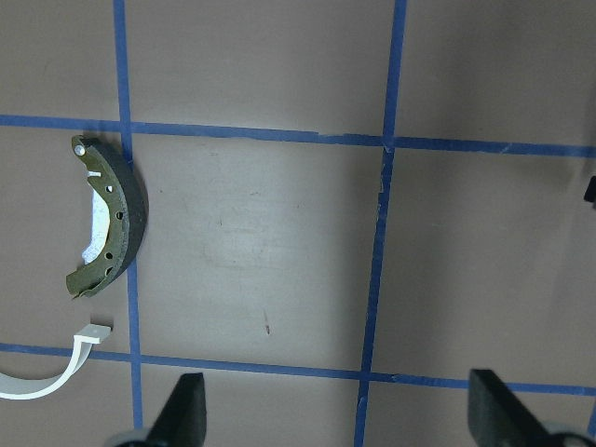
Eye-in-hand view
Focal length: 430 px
What's the distance from my viewpoint to the spot at <426, 253>?
A. 410 mm
B. 691 mm
C. 243 mm
=> A
How far is the spot at <496, 53> from where the picture was taken?
A. 747 mm
B. 1538 mm
C. 363 mm
D. 3168 mm
=> C
Can you tell how far the spot at <553, 80> is from the camera?
A. 365 mm
B. 730 mm
=> A
